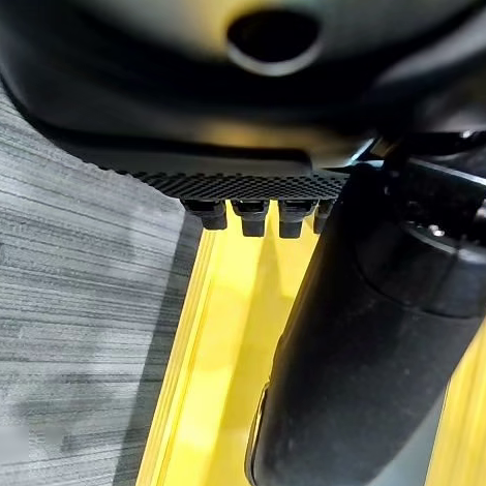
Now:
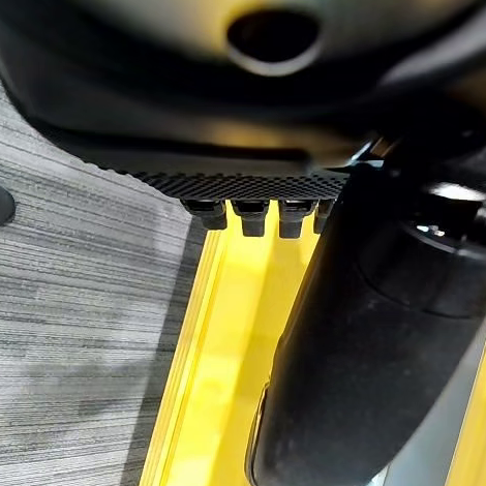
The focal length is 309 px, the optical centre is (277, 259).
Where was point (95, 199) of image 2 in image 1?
[80, 236]
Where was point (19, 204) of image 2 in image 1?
[3, 245]
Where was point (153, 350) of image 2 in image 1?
[137, 381]
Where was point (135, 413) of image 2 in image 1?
[119, 445]
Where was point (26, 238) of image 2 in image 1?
[9, 278]
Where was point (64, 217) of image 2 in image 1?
[49, 256]
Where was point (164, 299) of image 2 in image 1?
[149, 330]
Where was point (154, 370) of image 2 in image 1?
[138, 401]
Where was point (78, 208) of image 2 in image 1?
[62, 246]
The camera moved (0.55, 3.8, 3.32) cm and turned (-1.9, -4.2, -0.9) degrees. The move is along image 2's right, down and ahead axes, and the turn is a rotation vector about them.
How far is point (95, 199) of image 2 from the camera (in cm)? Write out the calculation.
Match in image 1: (80, 236)
Lens distortion: small
Without the rotation = (80, 236) rotated by (1.9, 4.2, 0.9) degrees = (110, 224)
Shift in y = 224 - 199 = 25 px
Pixels from centre = 224 - 259 = -35 px
Depth = (focal length * move down - pixels from centre * move ahead) / shift = (309 * 3.8 - (-35) * 3.32) / 25 = (1174.2 - (-116.2)) / 25 = 1290.4 / 25 = 51.6 cm
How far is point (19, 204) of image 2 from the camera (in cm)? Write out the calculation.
Match in image 1: (3, 245)
Lens distortion: small
Without the rotation = (3, 245) rotated by (1.9, 4.2, 0.9) degrees = (41, 232)
Shift in y = 232 - 204 = 28 px
Pixels from centre = 232 - 259 = -27 px
Depth = (focal length * move down - pixels from centre * move ahead) / shift = (309 * 3.8 - (-27) * 3.32) / 28 = (1174.2 - (-89.64)) / 28 = 1263.84 / 28 = 45.1 cm
